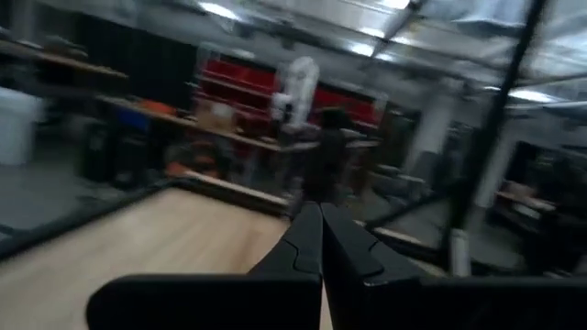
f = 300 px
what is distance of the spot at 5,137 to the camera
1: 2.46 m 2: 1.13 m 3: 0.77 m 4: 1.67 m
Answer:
1: 2.46 m
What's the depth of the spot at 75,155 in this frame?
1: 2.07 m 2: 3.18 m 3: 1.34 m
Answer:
2: 3.18 m
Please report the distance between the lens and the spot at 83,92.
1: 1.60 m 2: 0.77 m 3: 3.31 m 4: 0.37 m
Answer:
3: 3.31 m
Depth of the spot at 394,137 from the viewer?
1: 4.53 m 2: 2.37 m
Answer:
1: 4.53 m
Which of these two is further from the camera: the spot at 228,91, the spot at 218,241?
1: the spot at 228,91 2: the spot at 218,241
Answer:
1: the spot at 228,91
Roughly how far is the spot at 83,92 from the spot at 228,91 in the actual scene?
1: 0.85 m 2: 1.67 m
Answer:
2: 1.67 m
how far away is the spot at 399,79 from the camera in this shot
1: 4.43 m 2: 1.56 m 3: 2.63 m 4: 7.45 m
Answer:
1: 4.43 m
